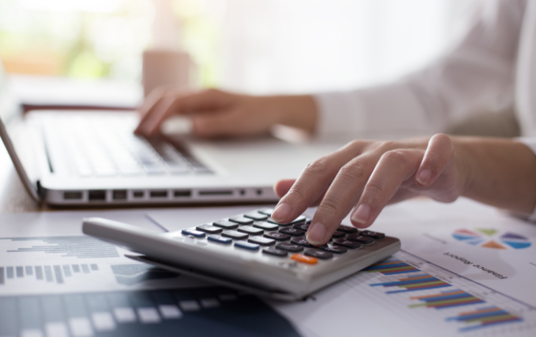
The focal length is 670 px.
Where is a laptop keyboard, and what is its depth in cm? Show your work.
Pixel: (115, 149)
Opposite edges: (45, 133), (211, 171)
Apparent span = √((211 - 45)² + (171 - 133)²) = 170 px
Physical span ≈ 16.1 cm
Depth = focal length × physical span / apparent span = 670 × 16.1 / 170 = 63.5 cm
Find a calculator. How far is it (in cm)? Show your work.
Pixel: (252, 251)
Opposite edges: (82, 230), (395, 251)
Apparent span = √((395 - 82)² + (251 - 230)²) = 314 px
Physical span ≈ 16.6 cm
Depth = focal length × physical span / apparent span = 670 × 16.6 / 314 = 35.4 cm
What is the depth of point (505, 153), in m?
0.522
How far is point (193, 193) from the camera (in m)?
0.511
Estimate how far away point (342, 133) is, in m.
0.878
